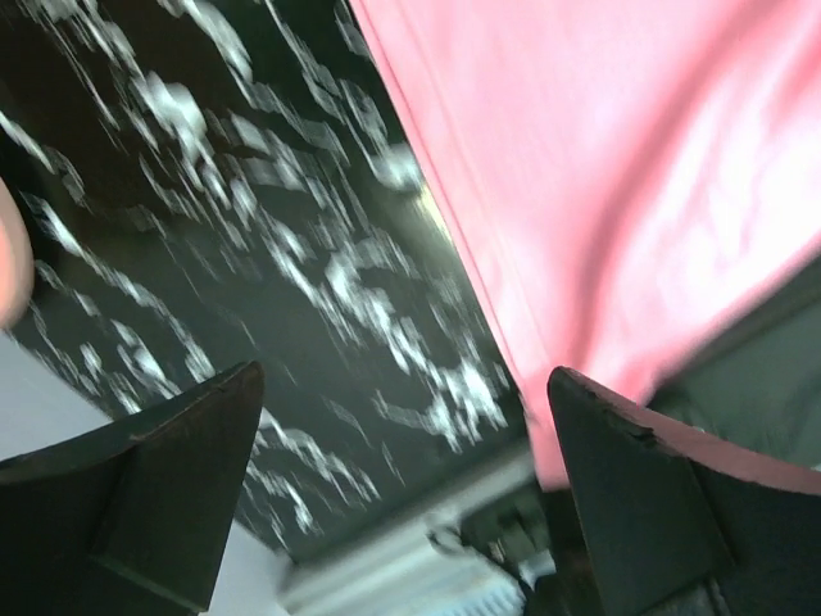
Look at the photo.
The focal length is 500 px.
**Question:** Relative to the TCP, is the pink cloth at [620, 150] off to the right? True or false?
**Answer:** True.

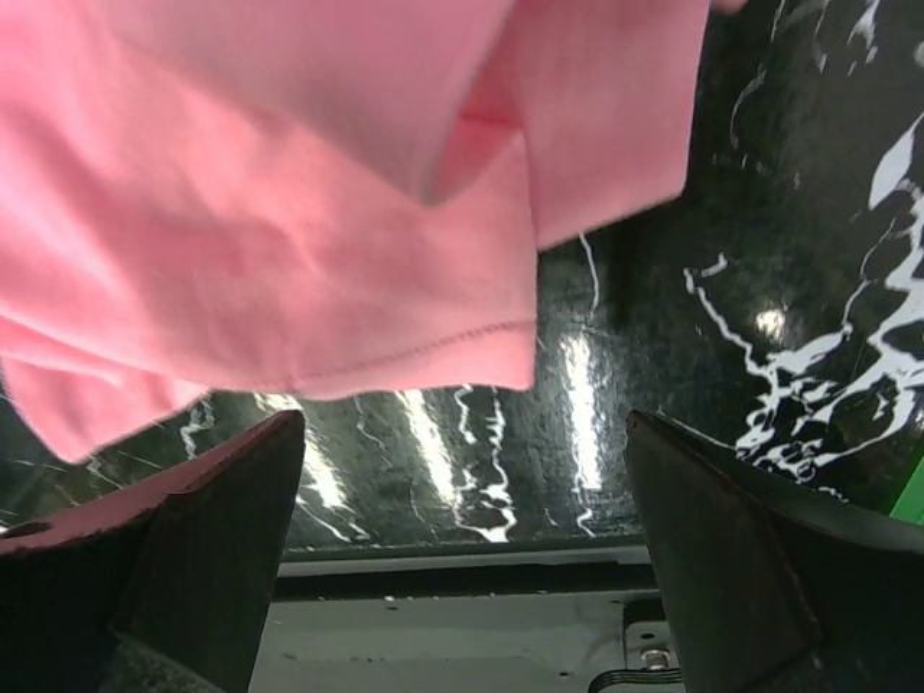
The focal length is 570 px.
**Question:** Relative to the TCP, is the pink cloth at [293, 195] off to the right? True or false?
**Answer:** False.

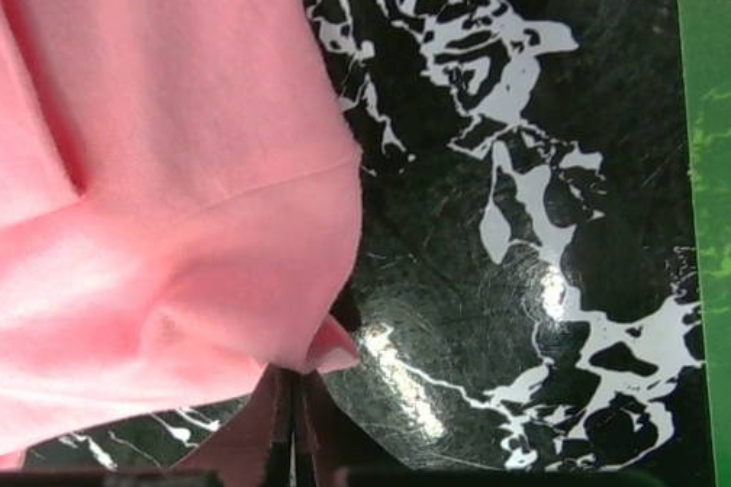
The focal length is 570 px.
**Question:** Relative to the TCP, is the soft salmon-pink cloth t-shirt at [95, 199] off to the right? True or false?
**Answer:** False.

